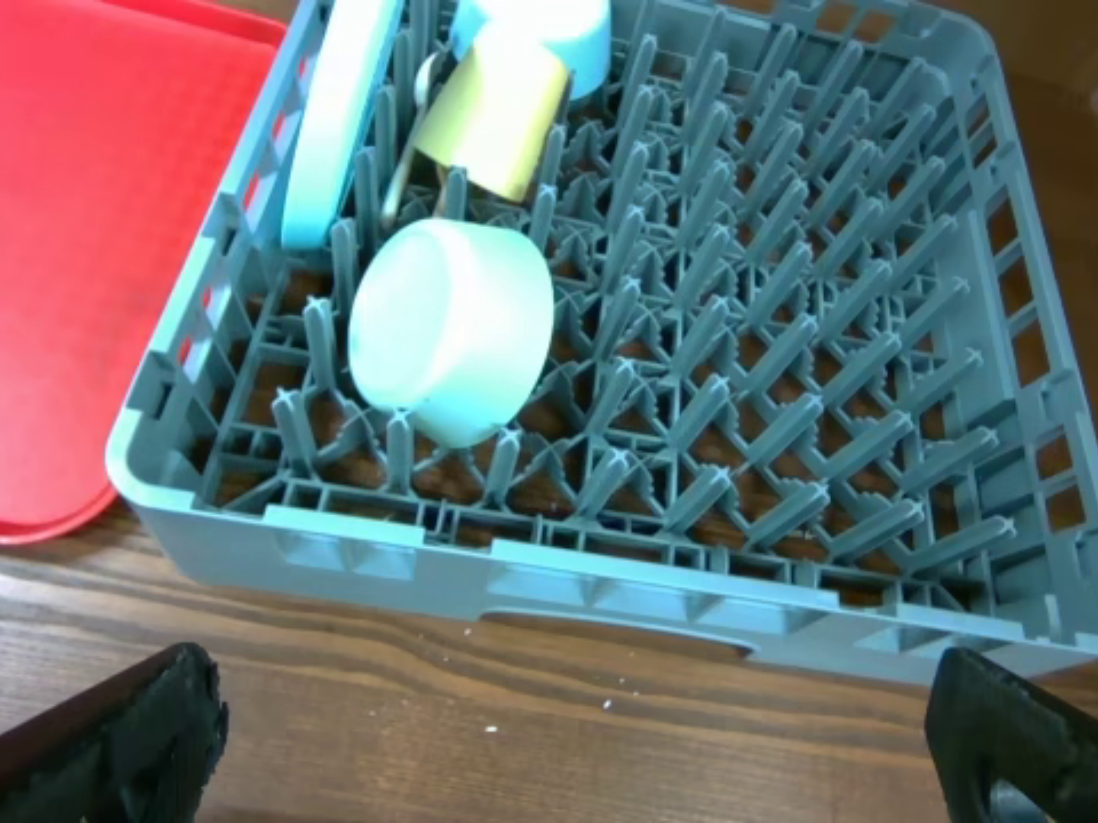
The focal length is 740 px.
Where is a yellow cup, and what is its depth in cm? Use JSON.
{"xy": [495, 106], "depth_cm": 42.2}
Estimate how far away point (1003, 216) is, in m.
0.542
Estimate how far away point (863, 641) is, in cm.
36.2
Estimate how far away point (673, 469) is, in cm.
44.7
